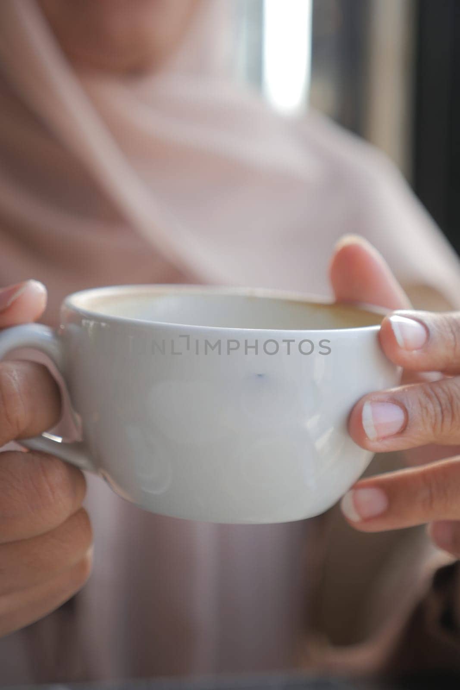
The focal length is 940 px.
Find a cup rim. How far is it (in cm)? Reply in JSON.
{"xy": [221, 291], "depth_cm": 28.2}
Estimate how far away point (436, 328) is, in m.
0.24
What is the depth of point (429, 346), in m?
0.24
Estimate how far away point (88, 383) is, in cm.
23.1
